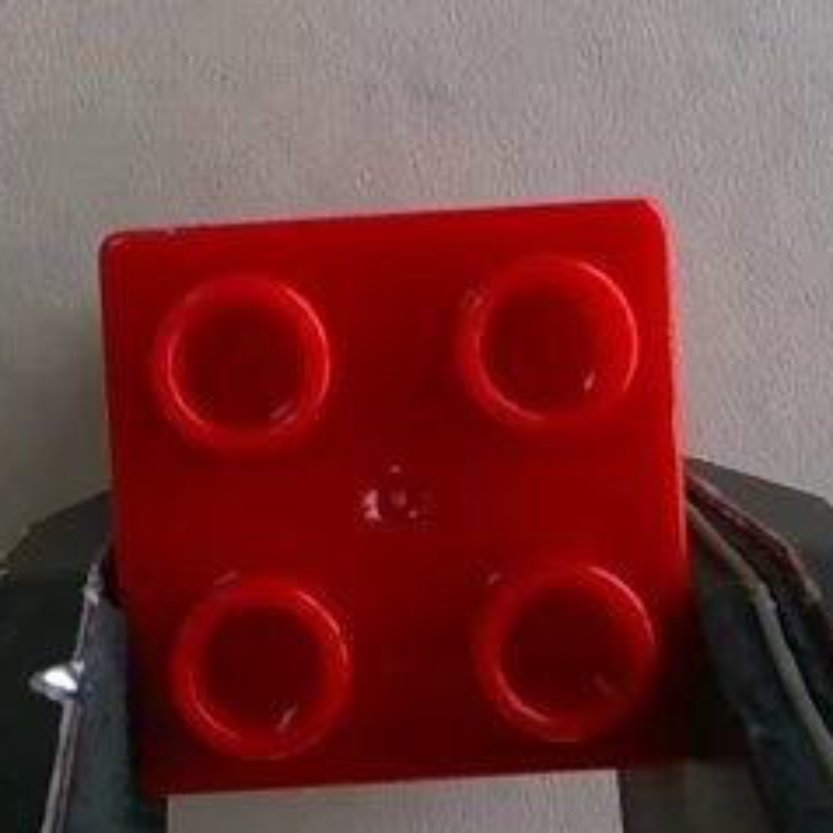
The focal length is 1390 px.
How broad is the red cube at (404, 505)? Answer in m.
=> Close to 0.032 m.
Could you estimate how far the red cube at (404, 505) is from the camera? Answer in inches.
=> That's 3.1 in.
